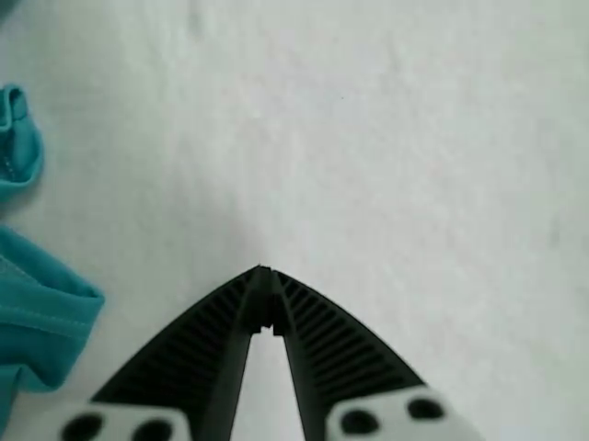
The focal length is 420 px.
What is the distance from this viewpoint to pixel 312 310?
0.358 feet

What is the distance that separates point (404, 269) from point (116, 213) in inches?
4.07

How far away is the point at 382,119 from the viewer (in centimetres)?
13.8

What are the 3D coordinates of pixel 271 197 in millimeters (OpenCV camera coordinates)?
(-5, -6, 144)

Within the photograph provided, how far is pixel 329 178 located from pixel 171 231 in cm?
5.9

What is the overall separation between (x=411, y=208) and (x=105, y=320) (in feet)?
0.387

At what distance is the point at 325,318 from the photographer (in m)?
0.106

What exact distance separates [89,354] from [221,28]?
0.416 ft

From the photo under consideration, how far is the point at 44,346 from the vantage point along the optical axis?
15.0cm

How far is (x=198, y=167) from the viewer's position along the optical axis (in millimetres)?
144

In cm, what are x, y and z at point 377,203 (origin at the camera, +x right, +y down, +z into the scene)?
(3.2, -0.4, 14.2)

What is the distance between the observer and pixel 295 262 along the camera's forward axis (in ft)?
0.480

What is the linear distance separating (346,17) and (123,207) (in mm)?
98

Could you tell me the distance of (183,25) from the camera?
0.137 meters

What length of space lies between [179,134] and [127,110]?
0.019 metres

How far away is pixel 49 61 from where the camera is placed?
142mm

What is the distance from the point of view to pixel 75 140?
0.479 ft

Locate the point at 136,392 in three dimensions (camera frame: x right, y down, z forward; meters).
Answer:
(-0.029, 0.035, 0.082)
